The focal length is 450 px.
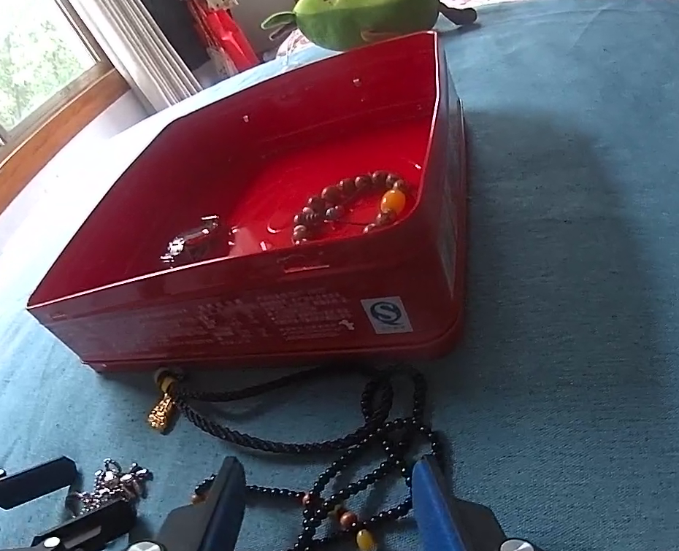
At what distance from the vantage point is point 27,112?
1452 millimetres

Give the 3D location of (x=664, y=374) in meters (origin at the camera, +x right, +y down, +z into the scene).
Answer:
(0.122, 0.031, 0.132)

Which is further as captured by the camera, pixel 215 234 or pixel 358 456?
pixel 215 234

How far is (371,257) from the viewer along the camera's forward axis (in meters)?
0.14

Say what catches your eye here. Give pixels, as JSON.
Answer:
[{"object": "black bead necklace", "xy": [351, 526]}, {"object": "brown bead bracelet", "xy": [355, 203]}]

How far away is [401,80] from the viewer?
31.3 cm

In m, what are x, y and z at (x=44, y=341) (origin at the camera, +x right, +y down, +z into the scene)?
(-0.263, 0.048, 0.336)

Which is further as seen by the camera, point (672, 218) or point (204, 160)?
point (204, 160)

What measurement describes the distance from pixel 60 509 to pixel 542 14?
0.67 meters

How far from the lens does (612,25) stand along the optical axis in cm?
37.5

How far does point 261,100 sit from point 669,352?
1.097 ft

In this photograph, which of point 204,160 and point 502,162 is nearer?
point 502,162

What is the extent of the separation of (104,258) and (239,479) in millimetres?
257

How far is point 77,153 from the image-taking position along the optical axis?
5.156ft

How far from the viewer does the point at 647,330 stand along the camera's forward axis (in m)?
0.15

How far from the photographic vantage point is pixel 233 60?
7.114 feet

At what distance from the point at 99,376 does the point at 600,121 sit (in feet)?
1.23

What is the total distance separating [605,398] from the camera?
13.7 centimetres
